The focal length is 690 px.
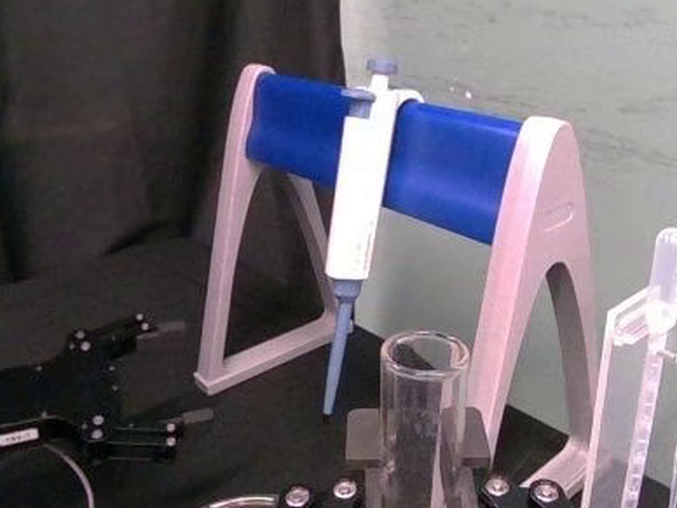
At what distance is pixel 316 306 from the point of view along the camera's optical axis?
754mm

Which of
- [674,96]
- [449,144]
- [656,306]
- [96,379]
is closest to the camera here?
[656,306]

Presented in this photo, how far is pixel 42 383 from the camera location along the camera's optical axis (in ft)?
1.407

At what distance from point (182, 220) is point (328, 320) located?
340 mm

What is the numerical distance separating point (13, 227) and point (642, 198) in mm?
716

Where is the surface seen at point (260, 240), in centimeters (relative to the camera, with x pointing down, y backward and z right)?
(-2.2, -104.8, -11.7)

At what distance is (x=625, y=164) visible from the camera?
73.8 centimetres

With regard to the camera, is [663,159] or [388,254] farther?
[388,254]

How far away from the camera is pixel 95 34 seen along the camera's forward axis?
0.786 meters

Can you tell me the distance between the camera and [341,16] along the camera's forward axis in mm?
970

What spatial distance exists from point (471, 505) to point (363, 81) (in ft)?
2.964

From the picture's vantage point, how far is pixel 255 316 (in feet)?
2.418

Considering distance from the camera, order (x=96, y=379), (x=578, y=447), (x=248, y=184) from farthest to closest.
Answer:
(x=248, y=184) > (x=578, y=447) > (x=96, y=379)

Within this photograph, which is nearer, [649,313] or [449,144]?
[649,313]

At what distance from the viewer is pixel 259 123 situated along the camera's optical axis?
0.543m

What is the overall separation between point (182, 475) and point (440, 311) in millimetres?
580

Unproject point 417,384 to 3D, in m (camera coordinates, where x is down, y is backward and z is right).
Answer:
(0.027, -0.141, 0.016)

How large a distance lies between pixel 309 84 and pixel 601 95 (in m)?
0.394

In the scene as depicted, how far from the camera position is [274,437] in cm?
56.4

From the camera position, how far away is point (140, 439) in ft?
1.394

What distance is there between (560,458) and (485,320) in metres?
0.188

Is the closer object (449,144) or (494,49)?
(449,144)

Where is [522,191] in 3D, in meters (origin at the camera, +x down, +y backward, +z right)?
(-0.033, -0.352, 0.095)
